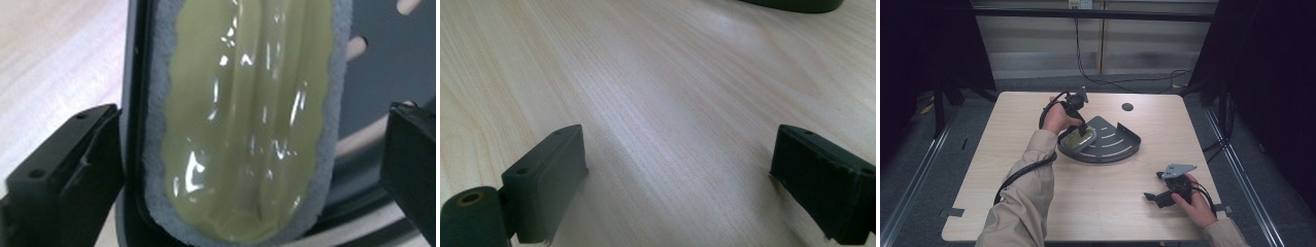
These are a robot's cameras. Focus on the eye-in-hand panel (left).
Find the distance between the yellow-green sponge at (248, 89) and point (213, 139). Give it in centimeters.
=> 2.2 centimeters
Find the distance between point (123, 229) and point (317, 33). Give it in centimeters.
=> 10.3 centimeters
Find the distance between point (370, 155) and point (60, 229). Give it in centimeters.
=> 15.4 centimeters
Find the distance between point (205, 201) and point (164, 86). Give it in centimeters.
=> 4.7 centimeters
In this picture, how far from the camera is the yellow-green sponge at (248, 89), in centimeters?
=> 13.0 centimeters
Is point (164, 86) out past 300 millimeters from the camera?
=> no
